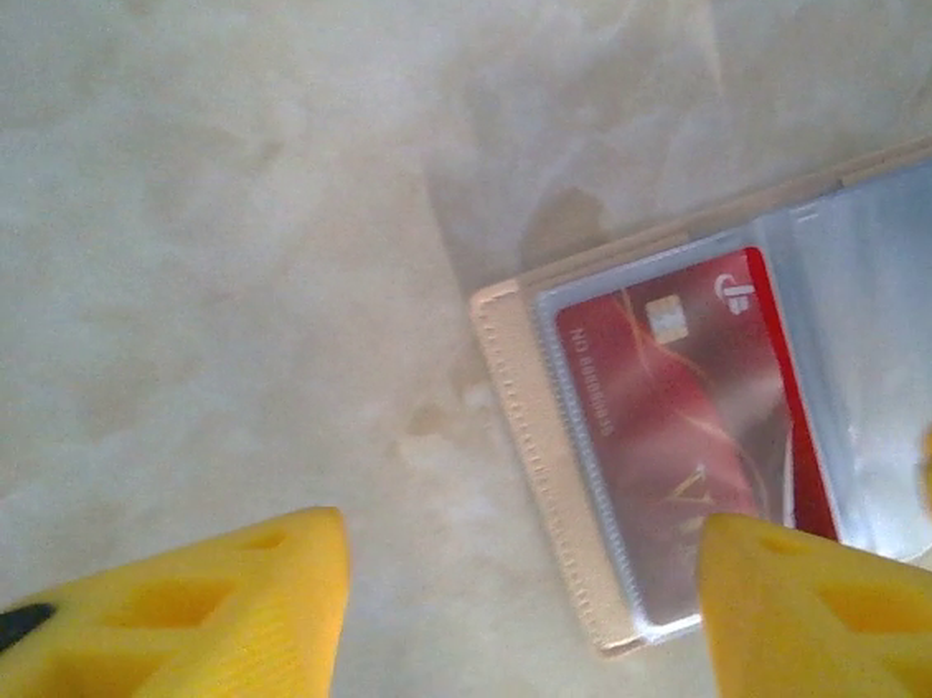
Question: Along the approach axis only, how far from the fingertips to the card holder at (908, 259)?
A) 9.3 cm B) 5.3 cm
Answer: A

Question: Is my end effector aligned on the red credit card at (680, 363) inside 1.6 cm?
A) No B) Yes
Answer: A

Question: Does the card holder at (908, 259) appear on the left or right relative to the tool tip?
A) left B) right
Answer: B

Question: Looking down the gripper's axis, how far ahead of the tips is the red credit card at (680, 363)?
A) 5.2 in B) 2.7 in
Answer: B

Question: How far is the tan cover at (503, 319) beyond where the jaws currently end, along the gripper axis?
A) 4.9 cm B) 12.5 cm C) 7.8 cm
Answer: C

